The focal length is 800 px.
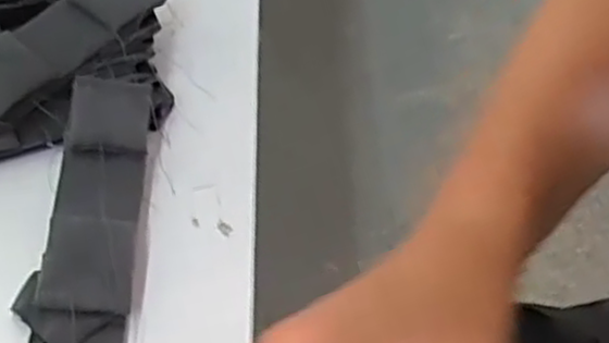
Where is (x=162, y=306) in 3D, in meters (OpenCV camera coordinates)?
(-0.072, 0.069, 0.401)

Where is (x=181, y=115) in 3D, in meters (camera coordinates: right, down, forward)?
(-0.076, -0.034, 0.487)

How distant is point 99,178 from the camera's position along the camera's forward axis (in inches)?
16.74

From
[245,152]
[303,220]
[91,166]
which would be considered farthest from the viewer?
[303,220]

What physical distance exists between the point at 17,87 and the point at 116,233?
113 millimetres

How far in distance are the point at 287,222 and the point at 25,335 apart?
107.7cm

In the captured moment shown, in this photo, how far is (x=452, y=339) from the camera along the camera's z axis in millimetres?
233

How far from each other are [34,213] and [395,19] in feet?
5.406

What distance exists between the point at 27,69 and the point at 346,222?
105.6 cm

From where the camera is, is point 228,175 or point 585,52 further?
point 228,175

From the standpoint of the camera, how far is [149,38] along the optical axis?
0.492 meters

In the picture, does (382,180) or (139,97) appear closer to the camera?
(139,97)

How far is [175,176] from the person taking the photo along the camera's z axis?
0.449 meters

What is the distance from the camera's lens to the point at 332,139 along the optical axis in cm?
152.0

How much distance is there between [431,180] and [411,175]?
0.141 feet

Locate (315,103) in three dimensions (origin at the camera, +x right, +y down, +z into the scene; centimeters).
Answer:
(2.0, -12.7, 152.7)

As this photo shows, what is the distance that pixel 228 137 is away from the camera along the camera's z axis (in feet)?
1.581

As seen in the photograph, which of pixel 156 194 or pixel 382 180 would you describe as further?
pixel 382 180

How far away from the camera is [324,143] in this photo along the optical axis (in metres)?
1.509

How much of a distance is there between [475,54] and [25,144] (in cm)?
151.5

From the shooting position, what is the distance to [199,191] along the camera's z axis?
0.447m

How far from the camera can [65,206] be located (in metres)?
0.406

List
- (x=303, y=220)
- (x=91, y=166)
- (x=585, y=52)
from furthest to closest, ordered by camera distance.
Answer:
(x=303, y=220)
(x=91, y=166)
(x=585, y=52)
